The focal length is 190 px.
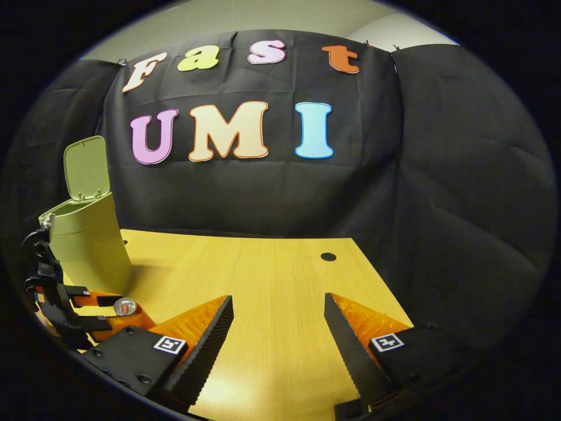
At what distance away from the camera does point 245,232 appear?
2.685ft

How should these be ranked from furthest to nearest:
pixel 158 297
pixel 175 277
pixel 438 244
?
pixel 438 244
pixel 175 277
pixel 158 297

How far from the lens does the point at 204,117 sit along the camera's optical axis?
0.671 metres

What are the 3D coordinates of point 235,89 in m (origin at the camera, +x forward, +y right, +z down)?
(0.648, -0.182, -0.590)

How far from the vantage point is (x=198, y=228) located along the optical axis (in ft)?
2.636

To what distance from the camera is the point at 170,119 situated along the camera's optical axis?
651 millimetres

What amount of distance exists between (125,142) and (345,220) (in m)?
1.120

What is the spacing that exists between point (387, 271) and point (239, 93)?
1.166 meters

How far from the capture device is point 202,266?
0.493 m

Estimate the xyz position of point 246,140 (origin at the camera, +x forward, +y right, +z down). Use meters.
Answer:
(0.709, -0.131, -0.316)

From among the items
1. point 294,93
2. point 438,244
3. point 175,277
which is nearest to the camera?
point 175,277

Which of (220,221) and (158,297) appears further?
(220,221)

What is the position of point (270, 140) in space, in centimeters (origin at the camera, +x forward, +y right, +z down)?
(71.2, -3.5, -31.6)

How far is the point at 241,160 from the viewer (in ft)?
2.395

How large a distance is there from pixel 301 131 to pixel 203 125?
0.398 meters

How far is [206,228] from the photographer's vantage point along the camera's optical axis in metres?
0.804

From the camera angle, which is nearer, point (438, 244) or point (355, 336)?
point (355, 336)

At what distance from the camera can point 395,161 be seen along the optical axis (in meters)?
0.755

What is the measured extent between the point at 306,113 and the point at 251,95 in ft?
0.786

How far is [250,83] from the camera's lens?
25.41 inches

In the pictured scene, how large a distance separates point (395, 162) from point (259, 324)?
34.95 inches

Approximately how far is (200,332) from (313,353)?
27.0 centimetres

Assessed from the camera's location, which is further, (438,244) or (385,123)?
(385,123)
